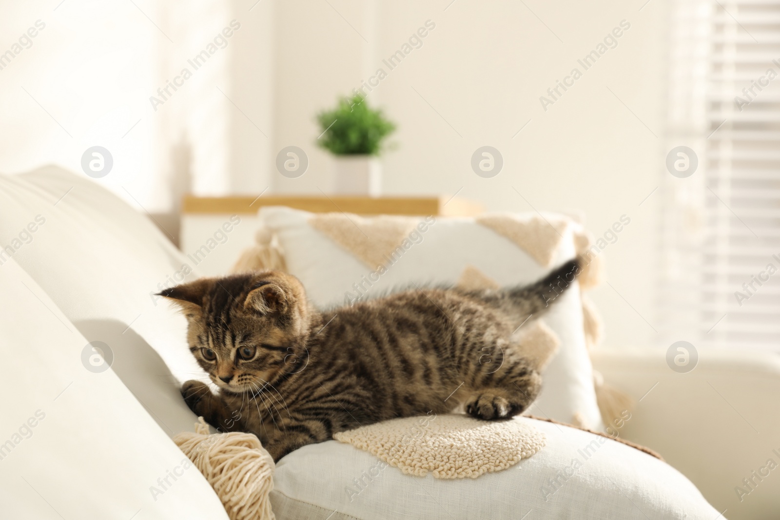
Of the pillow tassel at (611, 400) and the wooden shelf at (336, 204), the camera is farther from the wooden shelf.
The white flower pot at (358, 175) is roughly 8 cm across.
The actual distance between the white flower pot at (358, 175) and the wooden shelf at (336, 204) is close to 17 cm.
